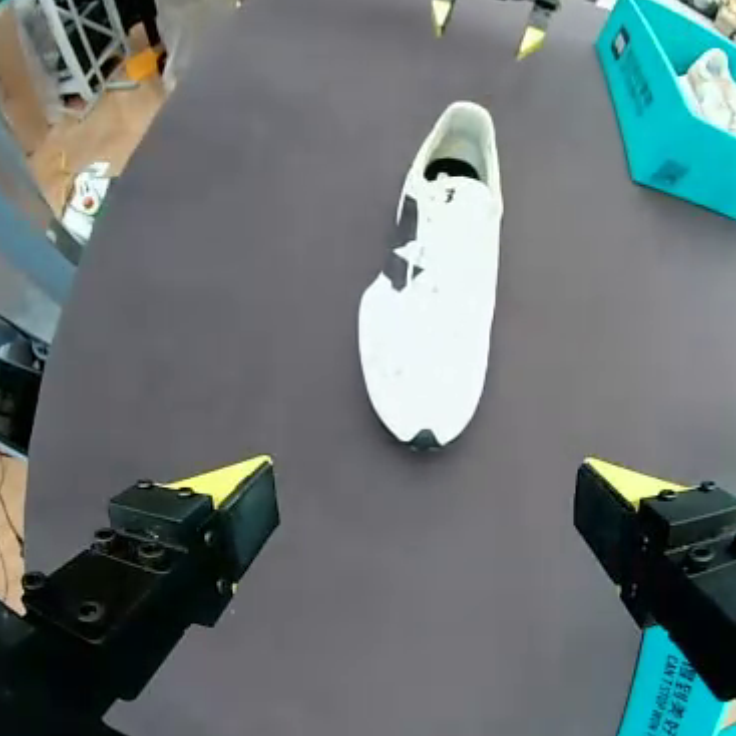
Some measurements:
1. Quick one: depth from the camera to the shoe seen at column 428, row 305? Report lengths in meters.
around 0.317 meters
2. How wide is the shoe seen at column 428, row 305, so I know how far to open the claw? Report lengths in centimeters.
around 9.0 centimeters
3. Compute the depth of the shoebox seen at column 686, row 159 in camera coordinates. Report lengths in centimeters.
around 43.7 centimeters
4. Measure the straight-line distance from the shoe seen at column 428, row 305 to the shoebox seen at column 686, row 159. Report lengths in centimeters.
around 39.7 centimeters
